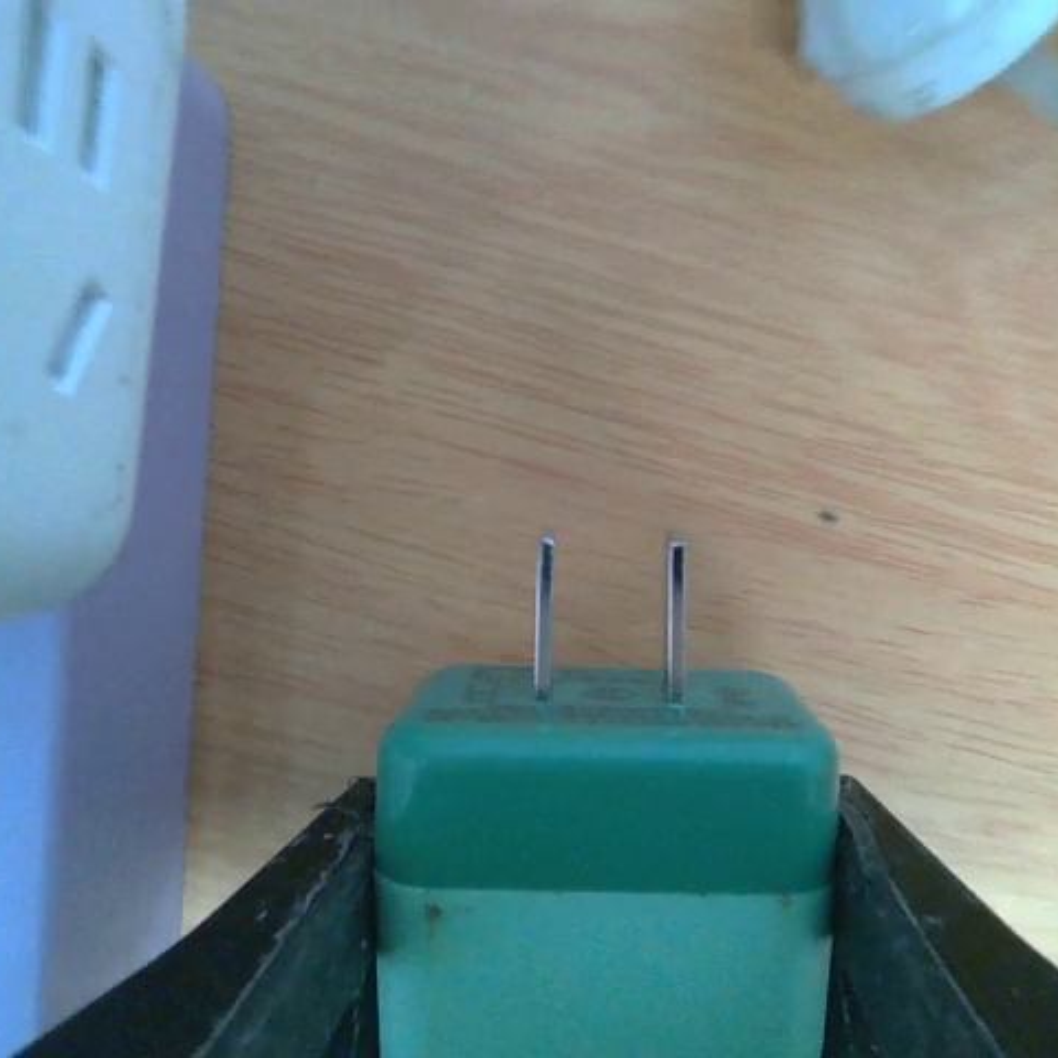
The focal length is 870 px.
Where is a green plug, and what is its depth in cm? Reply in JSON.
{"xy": [602, 796], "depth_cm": 7.4}
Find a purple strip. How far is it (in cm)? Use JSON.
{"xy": [111, 838], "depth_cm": 8.7}
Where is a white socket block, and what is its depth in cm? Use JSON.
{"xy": [1, 265], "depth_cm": 4.8}
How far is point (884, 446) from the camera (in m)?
0.11
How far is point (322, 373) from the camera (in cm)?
10.4
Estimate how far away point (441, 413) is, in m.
0.11
